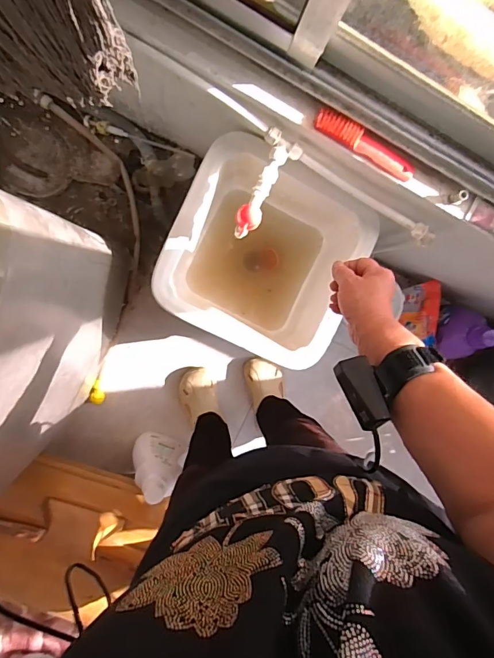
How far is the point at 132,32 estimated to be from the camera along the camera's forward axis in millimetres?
637

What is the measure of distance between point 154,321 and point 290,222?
19.15 inches

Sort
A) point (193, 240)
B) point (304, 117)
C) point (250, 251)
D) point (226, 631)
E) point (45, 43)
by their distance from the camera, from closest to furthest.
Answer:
point (226, 631)
point (45, 43)
point (304, 117)
point (193, 240)
point (250, 251)

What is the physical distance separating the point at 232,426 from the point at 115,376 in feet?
1.237

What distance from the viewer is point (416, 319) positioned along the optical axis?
1.187 meters

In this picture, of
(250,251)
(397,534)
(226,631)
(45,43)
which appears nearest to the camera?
(226,631)

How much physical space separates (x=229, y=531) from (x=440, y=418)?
0.671ft

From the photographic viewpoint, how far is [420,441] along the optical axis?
372mm

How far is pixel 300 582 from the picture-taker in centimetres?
24.0

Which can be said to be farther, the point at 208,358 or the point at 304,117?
the point at 208,358

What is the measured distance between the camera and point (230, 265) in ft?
3.383

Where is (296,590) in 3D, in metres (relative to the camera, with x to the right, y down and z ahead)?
(0.028, 0.149, 0.235)

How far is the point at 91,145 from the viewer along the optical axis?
112.0 centimetres

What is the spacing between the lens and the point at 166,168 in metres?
1.009

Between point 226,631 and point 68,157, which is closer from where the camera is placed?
point 226,631

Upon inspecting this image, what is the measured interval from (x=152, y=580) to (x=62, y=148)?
1165 mm

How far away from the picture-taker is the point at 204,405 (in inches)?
45.63

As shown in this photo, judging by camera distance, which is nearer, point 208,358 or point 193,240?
point 193,240

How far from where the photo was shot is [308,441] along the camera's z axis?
2.265 feet

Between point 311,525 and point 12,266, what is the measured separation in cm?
36.3

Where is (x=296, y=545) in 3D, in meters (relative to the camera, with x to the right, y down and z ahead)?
(0.030, 0.130, 0.249)

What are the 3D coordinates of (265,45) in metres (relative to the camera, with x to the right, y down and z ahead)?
(0.028, -0.434, 0.633)

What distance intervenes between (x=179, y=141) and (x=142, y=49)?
17.19 inches
